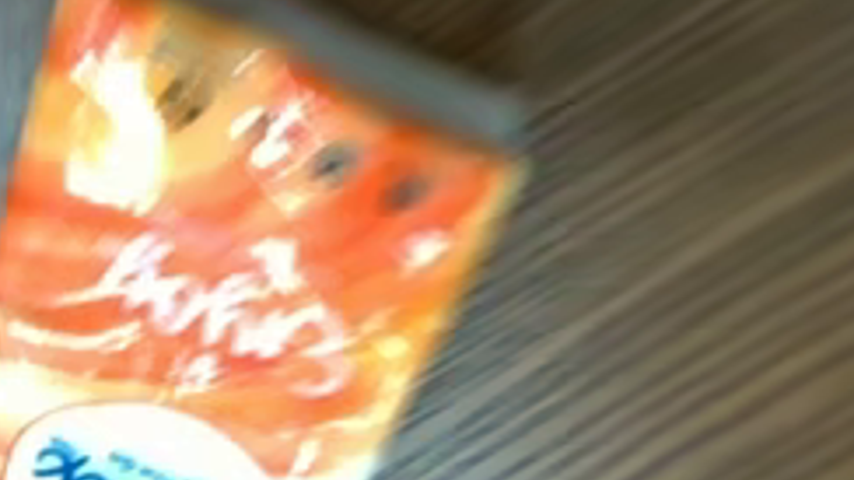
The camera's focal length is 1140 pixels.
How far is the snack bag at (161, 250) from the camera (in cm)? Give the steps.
True size ≈ 5.1 cm
Endpoints: (7, 188), (426, 356)
Size in pixels = sqrt((426 - 7)^2 + (356 - 188)^2) = 451 px
Depth = focal length * true size / size in pixels = 1140 * 5.1 / 451 = 12.9 cm
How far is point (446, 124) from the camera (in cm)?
12.5
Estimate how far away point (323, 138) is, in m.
0.121
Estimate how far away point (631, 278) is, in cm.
16.4
